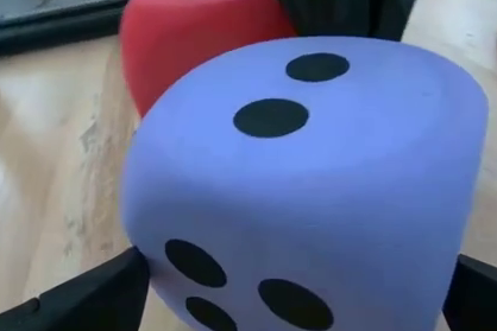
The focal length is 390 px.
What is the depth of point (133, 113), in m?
0.265
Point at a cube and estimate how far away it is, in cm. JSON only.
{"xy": [302, 163], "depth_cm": 6.9}
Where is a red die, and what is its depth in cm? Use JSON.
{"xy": [188, 21], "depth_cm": 12.6}
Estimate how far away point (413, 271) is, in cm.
6.7
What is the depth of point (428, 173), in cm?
6.7
